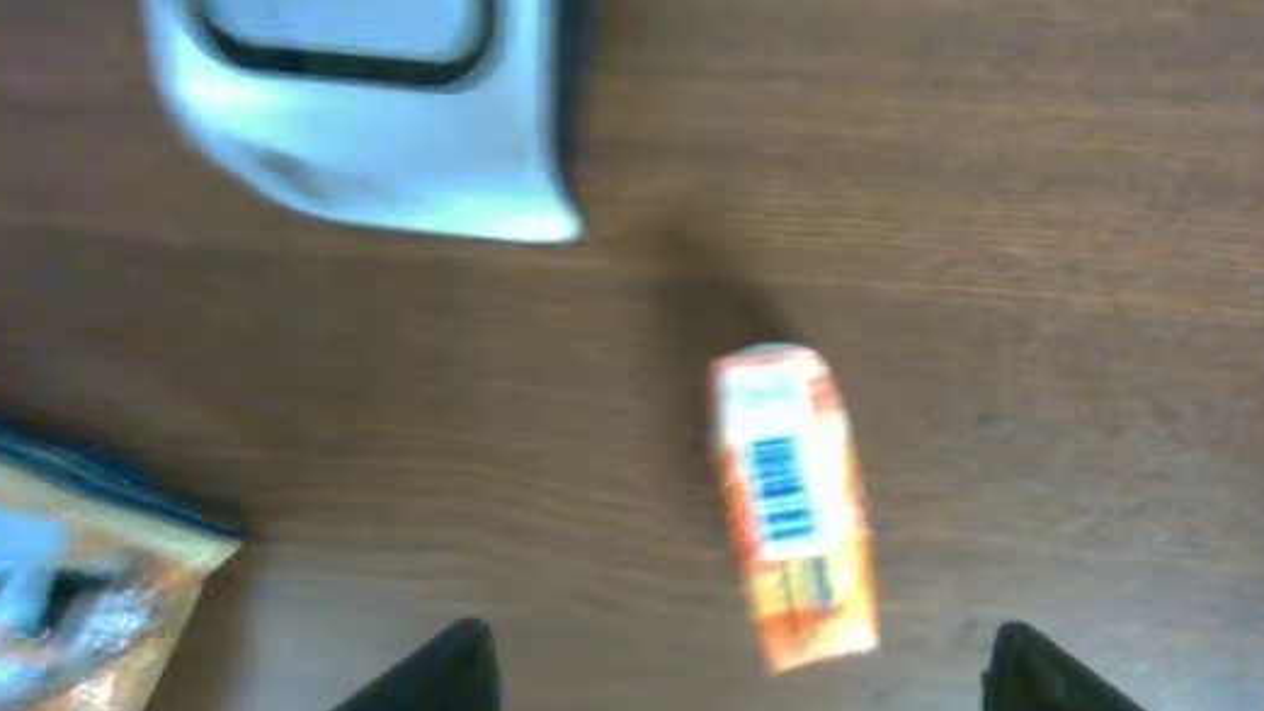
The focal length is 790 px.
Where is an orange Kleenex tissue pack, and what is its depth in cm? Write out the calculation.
Position in the image: (789, 474)
Endpoints: (764, 346), (826, 658)
Size in pixels = √((826 - 764)² + (658 - 346)²) = 318 px
Actual size ≈ 7.5 cm
Distance from the camera = focal length × actual size / size in pixels = 790 × 7.5 / 318 = 18.6 cm
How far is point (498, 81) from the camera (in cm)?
17.4
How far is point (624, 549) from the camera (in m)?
0.237
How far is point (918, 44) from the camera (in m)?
0.233
